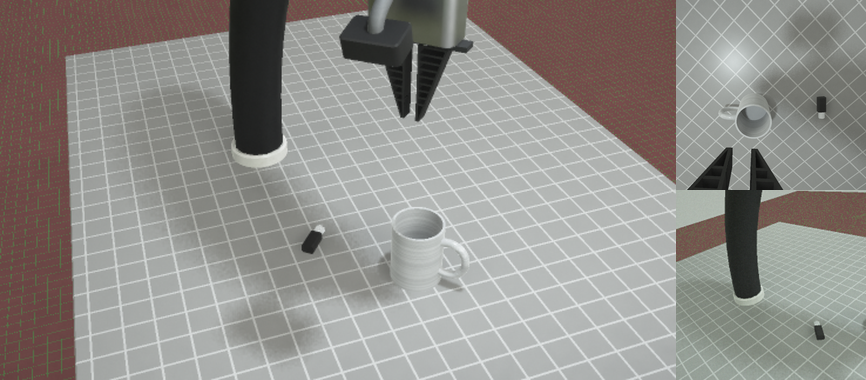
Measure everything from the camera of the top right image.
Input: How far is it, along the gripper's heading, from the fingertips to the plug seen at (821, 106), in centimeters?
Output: ~24.7cm.
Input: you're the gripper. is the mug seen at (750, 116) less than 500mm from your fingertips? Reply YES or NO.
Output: YES.
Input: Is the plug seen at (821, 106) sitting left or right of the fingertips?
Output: Right.
